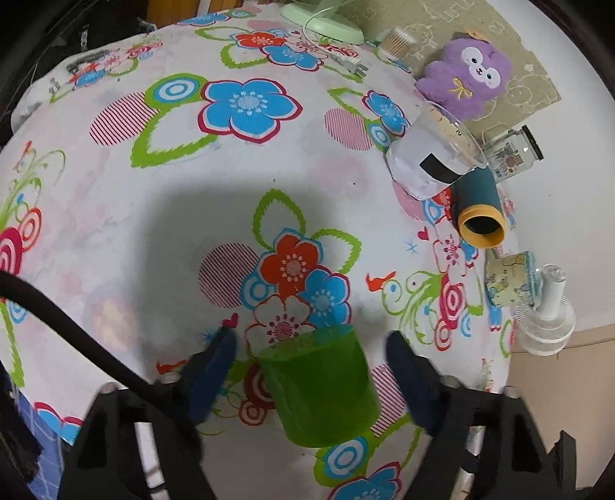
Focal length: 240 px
Which sits in front relative to the camera, pixel x=444, y=197 or the green cup at pixel x=318, y=384?
a) pixel x=444, y=197
b) the green cup at pixel x=318, y=384
b)
Can you tell how far pixel x=354, y=299 is from the camera?
a) 156 mm
b) 78 mm
a)
What's the range from the camera to pixel x=157, y=431?
a) 22 mm
b) 46 mm
c) 97 mm
d) 205 mm
b)
what is distance of pixel x=326, y=388 to the camera
a) 139 mm
b) 84 mm
b)
How far apart, point to point, are pixel x=354, y=299 and pixel x=157, y=431?
a) 36 mm
b) 18 mm
c) 70 mm
d) 136 mm
d)
Is it more than 43 mm from the camera to pixel x=158, y=373?
a) No
b) Yes
b)
Estimate how far from the lens pixel x=298, y=361 is.
a) 142 mm
b) 86 mm
b)
